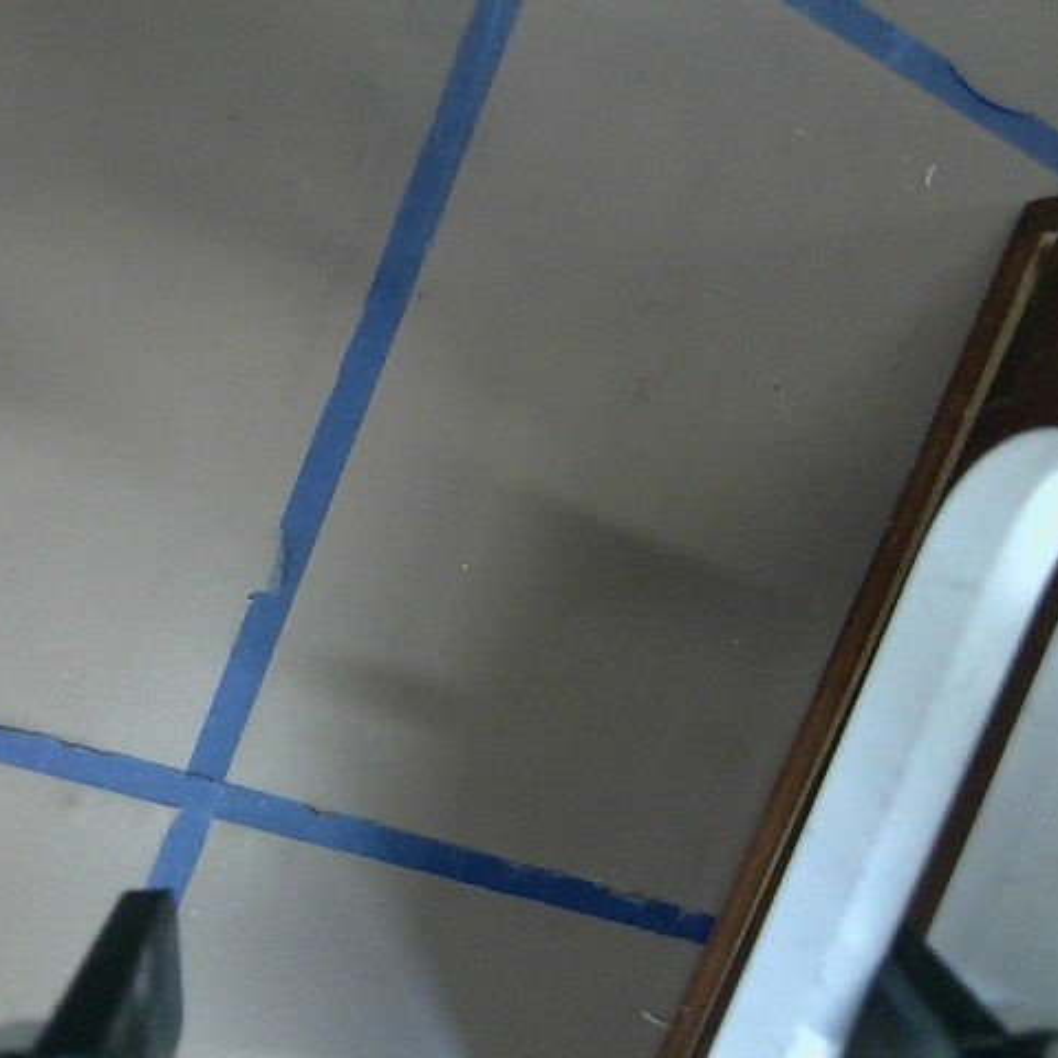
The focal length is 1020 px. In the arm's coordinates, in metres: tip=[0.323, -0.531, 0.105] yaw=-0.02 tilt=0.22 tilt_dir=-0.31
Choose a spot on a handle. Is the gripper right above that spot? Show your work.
Handle: at (964, 728)
Spot straight below the gripper: (366, 693)
Gap right in the picture ≈ 0.063 m
Gap up in the picture ≈ 0.032 m (measured in the arm's xy plane; from this camera angle, the point appears below the landing spot)
Picture right, in the arm's axes = (cos(yaw), sin(yaw)) = (cos(-0.02), sin(-0.02)) = (1.000, -0.020)
Picture up, in the arm's axes = (-sin(yaw), cos(yaw)) = (0.020, 1.000)
Move = gap right × picture right + gap up × picture up = 0.063 × (1.000, -0.020) + 0.032 × (0.020, 1.000) = (0.064, 0.031) m
Goal = tip + move = (0.323, -0.531) + (0.064, 0.031) = (0.387, -0.500) m
Length of the move = √(0.064² + 0.031²) = 0.071 m
Lined up (within 0.02 m)? 0.071 ≥ 0.02, so no
